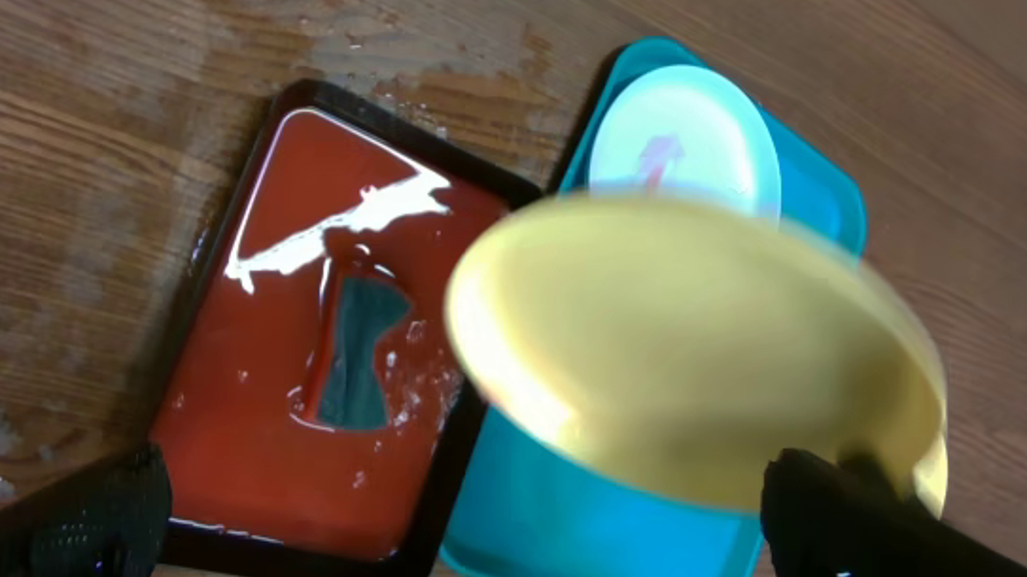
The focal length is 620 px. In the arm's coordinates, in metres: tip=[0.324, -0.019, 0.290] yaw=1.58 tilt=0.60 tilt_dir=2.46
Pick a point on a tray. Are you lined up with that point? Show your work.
Tray: at (555, 532)
Going straight down, the gripper lands at: (264, 309)
Gap right in the image: about 0.204 m
Gap up in the image: about -0.169 m
Image right, in the arm's axes = (cos(yaw), sin(yaw)) = (cos(1.58), sin(1.58)) = (-0.009, 1.000)
Image up, in the arm's axes = (-sin(yaw), cos(yaw)) = (-1.000, -0.009)
Move = gap right * image right + gap up * image up = 0.204 * (-0.009, 1.000) + (-0.169) * (-1.000, -0.009) = (0.167, 0.206) m
Goal = tip + move = (0.324, -0.019) + (0.167, 0.206) = (0.491, 0.187) m
Length of the move = sqrt(0.167^2 + 0.206^2) = 0.265 m
Lined up (within 0.02 m)? 0.265 >= 0.02, so no
